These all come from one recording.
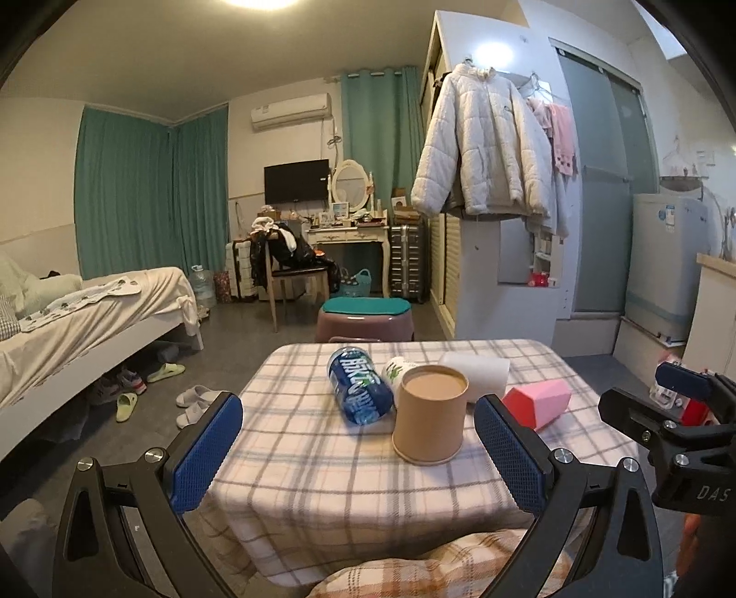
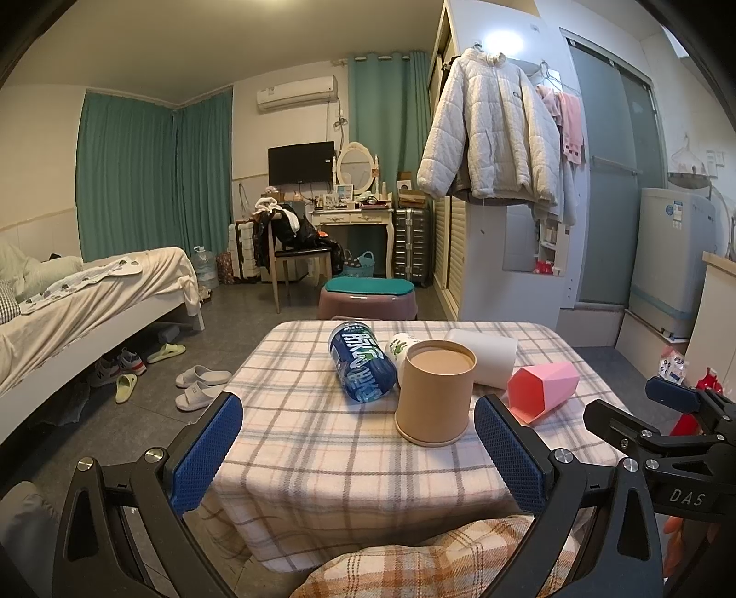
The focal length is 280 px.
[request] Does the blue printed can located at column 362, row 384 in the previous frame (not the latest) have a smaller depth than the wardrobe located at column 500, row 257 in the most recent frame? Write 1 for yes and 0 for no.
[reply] 1
